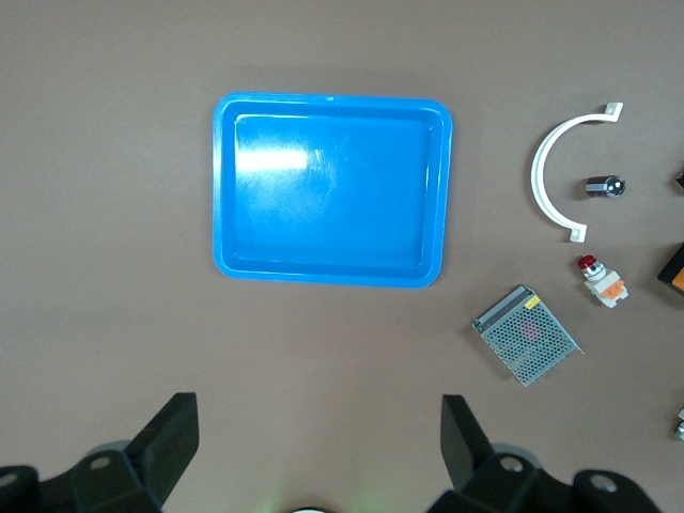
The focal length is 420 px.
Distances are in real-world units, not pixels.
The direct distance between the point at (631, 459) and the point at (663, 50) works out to 62.6 centimetres.
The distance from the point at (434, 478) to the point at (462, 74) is 63.8 centimetres.
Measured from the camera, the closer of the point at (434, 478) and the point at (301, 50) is the point at (301, 50).
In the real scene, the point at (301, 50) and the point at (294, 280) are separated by 33.0 centimetres, point to point.
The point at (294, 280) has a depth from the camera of 61.4 centimetres.
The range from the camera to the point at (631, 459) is 67.4 centimetres.
